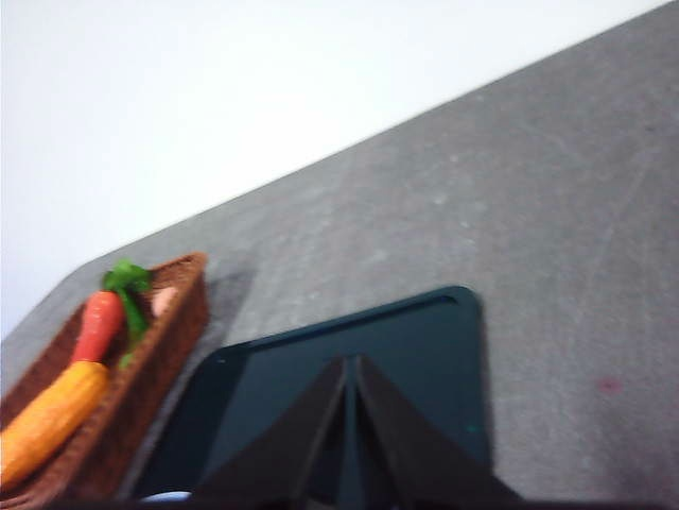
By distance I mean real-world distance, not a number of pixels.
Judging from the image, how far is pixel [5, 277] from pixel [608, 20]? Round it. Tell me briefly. The distance is about 1.17 m.
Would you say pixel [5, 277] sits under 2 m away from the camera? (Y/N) Y
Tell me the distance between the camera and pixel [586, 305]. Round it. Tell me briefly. It's 0.29 m away.
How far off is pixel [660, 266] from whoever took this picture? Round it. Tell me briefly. 0.29 m, roughly.
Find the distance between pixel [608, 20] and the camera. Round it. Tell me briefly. Somewhere near 0.61 m.
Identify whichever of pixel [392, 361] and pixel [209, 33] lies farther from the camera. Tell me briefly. I'd go with pixel [209, 33].
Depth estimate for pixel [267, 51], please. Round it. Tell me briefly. It's about 0.70 m away.
